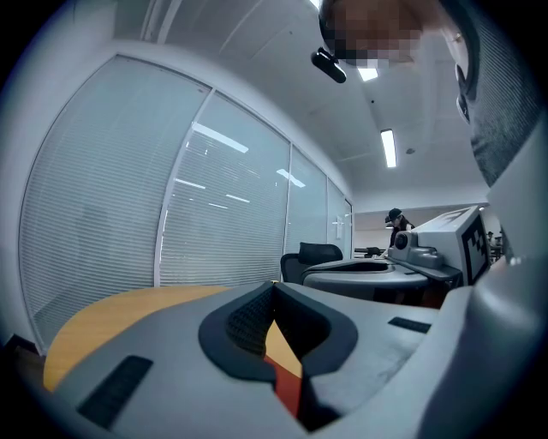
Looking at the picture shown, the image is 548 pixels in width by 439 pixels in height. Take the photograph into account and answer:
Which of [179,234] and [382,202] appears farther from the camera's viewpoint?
[382,202]

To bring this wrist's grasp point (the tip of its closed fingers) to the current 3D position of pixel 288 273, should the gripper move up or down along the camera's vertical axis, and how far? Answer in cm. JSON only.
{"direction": "down", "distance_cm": 33.9}

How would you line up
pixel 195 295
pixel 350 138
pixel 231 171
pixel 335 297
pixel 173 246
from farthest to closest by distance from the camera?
pixel 350 138
pixel 231 171
pixel 173 246
pixel 195 295
pixel 335 297

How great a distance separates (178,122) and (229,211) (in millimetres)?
779

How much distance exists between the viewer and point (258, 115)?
114.8cm

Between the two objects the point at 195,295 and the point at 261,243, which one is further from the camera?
the point at 261,243

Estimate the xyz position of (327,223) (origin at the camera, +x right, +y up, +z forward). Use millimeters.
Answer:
(958, -68, 2138)

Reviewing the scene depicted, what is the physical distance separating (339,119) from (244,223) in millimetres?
2734

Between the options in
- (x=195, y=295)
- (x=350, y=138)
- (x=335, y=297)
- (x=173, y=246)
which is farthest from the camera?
(x=350, y=138)

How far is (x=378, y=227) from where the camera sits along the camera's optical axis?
3.900m

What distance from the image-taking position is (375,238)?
12.448 ft

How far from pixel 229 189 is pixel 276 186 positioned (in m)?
0.521

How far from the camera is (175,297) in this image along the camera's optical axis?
51.4cm

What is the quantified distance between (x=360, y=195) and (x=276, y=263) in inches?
134.98

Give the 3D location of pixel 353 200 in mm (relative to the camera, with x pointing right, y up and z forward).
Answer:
(2371, 564, 3413)

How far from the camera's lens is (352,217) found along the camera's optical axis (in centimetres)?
336.7

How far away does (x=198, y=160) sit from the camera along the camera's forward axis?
80.1 centimetres

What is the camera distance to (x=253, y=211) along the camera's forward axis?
1.110m

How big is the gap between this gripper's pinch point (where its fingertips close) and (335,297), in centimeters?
5.0

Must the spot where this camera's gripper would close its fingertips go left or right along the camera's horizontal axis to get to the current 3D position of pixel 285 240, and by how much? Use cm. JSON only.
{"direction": "right", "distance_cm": 13.6}

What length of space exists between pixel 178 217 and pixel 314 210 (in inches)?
65.24

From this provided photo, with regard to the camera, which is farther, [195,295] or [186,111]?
[186,111]

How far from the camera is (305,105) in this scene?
1.910 meters

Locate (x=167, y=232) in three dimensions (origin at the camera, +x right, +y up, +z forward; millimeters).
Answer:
(-640, -82, 665)

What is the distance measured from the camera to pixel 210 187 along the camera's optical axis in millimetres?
865

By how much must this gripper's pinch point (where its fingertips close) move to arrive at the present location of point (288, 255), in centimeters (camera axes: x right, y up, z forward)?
(11.6, -21.5, 81.7)

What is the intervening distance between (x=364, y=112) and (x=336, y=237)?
2.508m
